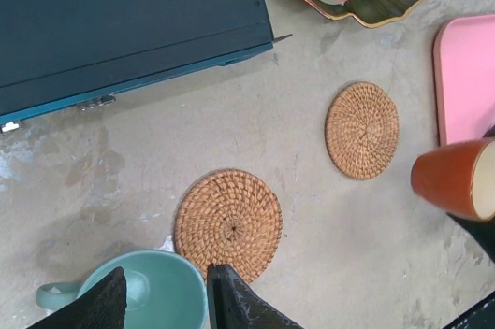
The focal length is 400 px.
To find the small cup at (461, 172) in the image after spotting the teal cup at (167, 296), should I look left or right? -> Right.
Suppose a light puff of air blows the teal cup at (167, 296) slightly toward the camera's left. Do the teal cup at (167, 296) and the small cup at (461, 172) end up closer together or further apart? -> Further apart.
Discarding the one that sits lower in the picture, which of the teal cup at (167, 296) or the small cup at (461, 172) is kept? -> The small cup.
